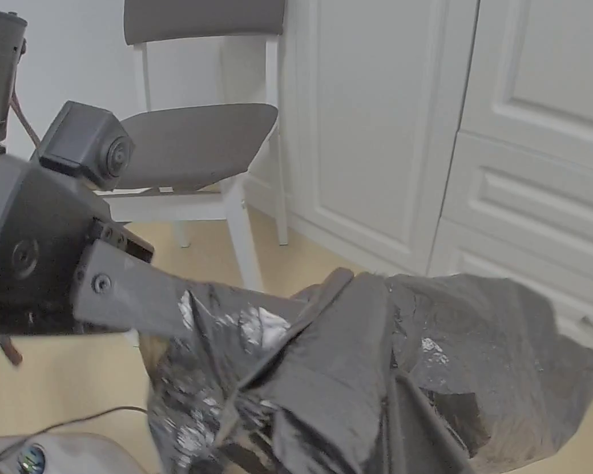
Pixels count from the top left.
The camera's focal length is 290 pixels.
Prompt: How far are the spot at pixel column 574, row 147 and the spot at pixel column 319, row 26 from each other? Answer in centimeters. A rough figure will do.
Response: From the spot at pixel column 574, row 147 to the spot at pixel column 319, row 26 it is 54 centimeters.

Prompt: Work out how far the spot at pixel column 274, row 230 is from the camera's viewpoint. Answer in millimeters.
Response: Along the camera's viewing axis, the spot at pixel column 274, row 230 is 1006 millimeters out.

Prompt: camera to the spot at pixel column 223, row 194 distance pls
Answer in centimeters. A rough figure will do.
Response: Looking through the camera, the spot at pixel column 223, row 194 is about 41 centimeters away.

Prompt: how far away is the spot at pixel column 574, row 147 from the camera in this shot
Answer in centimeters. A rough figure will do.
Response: The estimated depth of the spot at pixel column 574, row 147 from the camera is 30 centimeters.

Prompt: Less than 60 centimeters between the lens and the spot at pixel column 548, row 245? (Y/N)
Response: Y.

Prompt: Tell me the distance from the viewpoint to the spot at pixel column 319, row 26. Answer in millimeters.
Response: In camera coordinates, the spot at pixel column 319, row 26 has a depth of 532 millimeters.

